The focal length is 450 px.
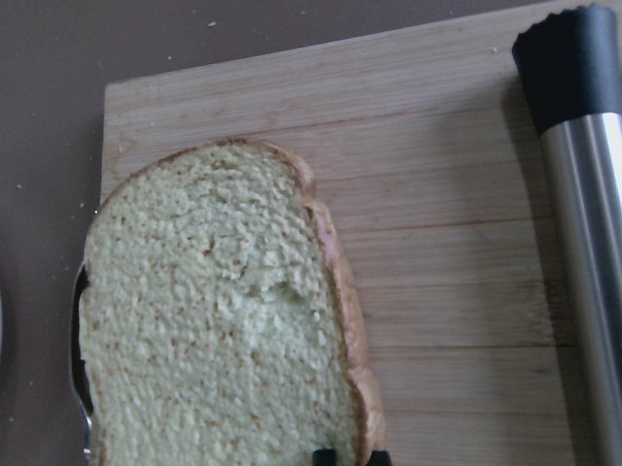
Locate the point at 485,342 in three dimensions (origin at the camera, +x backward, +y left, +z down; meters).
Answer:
(-0.164, -0.063, 0.040)

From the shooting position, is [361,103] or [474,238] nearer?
[474,238]

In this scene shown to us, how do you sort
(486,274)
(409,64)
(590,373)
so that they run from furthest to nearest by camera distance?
1. (409,64)
2. (486,274)
3. (590,373)

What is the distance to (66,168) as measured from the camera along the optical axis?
24.7cm

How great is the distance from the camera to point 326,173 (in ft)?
0.620

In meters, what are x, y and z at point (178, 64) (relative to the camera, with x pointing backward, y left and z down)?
(-0.239, 0.071, -0.089)

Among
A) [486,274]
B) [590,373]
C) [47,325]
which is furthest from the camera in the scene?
[47,325]

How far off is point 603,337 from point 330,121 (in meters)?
0.127

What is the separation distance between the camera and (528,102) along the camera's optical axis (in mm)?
159

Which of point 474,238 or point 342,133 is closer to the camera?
point 474,238

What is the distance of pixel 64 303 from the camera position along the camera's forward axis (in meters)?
0.232

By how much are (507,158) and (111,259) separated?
15.9 cm

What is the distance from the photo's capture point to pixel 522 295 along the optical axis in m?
0.163

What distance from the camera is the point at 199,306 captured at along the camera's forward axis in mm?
164

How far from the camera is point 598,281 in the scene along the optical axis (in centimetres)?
14.0

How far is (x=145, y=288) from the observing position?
0.172 m

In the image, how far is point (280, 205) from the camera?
0.537 feet

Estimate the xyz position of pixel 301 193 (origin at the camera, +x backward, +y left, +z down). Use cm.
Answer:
(-16.3, 0.4, -1.4)

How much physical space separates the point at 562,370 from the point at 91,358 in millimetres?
174

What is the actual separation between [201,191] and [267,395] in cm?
7.9

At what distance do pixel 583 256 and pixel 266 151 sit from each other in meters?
0.113

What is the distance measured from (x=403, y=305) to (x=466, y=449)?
0.055m
